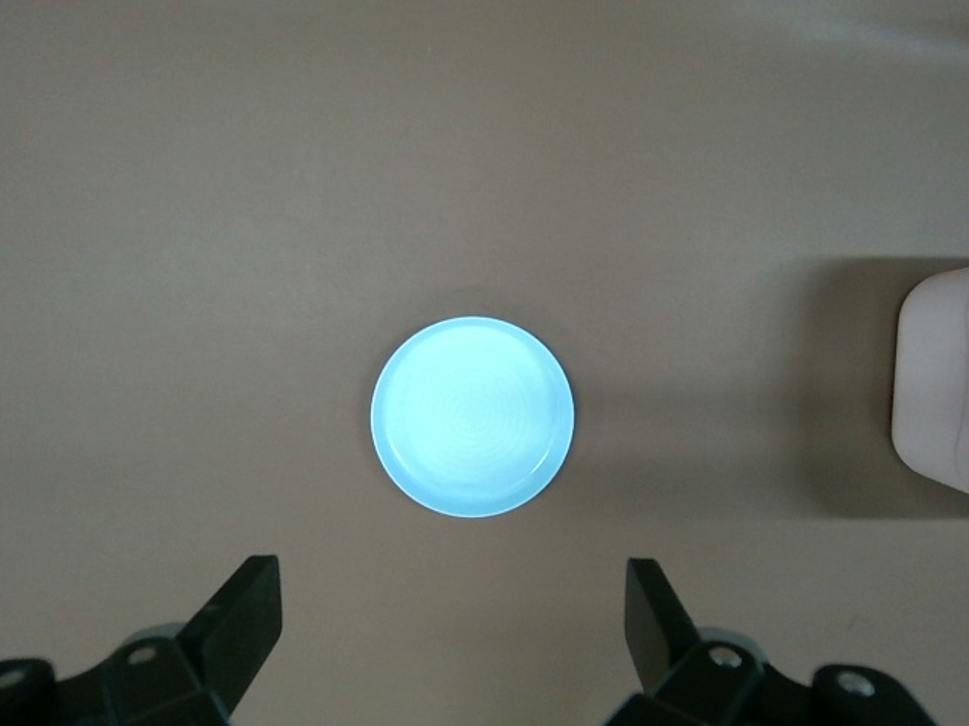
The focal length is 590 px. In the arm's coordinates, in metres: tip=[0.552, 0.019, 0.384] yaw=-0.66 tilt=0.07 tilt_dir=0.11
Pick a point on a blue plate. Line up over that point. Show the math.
Blue plate: pixel (473, 416)
Where the gripper would land: (459, 419)
Gap right in the image: about 0.013 m
Gap up in the image: about 0.003 m
Image right, in the arm's axes = (cos(yaw), sin(yaw)) = (cos(-0.66), sin(-0.66)) = (0.790, -0.613)
Image up, in the arm's axes = (-sin(yaw), cos(yaw)) = (0.613, 0.790)
Move = gap right * image right + gap up * image up = 0.013 * (0.790, -0.613) + 0.003 * (0.613, 0.790) = (0.012, -0.006) m
Target = tip + move = (0.552, 0.019) + (0.012, -0.006) = (0.564, 0.013) m
Length of the move = sqrt(0.012^2 + (-0.006)^2) = 0.013 m
Lined up before moving (within 0.02 m)? 0.013 < 0.02, so yes
